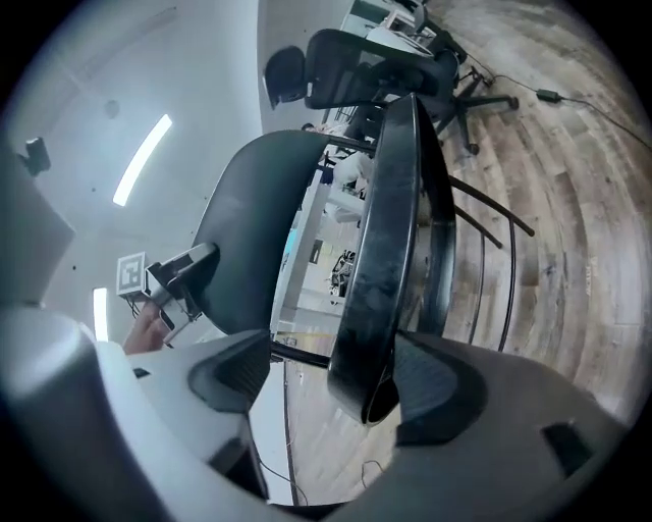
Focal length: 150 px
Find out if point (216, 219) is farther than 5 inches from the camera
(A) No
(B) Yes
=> (B)
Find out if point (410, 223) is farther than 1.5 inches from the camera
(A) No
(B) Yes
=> (B)
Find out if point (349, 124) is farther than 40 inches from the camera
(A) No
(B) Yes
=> (B)
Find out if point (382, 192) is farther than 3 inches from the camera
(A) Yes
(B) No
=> (A)
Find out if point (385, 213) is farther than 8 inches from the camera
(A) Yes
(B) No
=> (B)
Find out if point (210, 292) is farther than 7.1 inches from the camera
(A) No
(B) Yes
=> (B)
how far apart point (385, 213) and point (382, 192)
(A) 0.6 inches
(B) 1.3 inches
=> (A)
